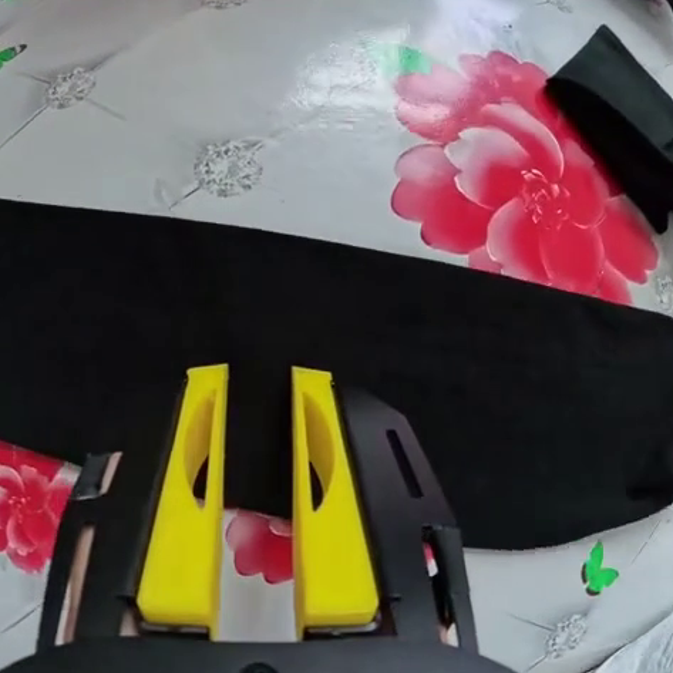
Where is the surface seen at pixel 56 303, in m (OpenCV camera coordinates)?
(-0.131, -0.018, 0.158)

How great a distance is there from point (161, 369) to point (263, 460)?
62 millimetres

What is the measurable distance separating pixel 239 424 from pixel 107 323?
0.077 metres

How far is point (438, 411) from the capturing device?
7.47 inches

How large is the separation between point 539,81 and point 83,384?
0.332 metres

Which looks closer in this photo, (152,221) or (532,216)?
(152,221)

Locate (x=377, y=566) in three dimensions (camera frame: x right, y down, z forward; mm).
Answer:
(9, 42, 67)

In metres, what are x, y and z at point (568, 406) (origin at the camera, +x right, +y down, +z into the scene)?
(0.130, 0.035, 0.203)

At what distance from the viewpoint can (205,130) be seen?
0.182 metres

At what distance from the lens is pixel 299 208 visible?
185 millimetres

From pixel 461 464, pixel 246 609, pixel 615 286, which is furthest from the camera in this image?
pixel 615 286

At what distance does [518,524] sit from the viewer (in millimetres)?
184

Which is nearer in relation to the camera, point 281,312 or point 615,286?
point 281,312

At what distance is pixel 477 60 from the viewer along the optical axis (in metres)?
0.221

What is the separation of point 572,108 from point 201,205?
0.249m

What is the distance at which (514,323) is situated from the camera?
20.3cm

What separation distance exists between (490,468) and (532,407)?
0.040 m

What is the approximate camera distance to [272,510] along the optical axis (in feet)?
0.544

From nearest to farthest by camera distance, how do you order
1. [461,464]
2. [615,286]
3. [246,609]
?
[246,609]
[461,464]
[615,286]

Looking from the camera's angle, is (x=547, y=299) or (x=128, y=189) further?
(x=547, y=299)

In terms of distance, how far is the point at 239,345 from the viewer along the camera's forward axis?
6.94 inches

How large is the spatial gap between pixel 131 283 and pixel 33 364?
63 millimetres

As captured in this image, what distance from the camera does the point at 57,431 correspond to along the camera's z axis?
15.1 centimetres
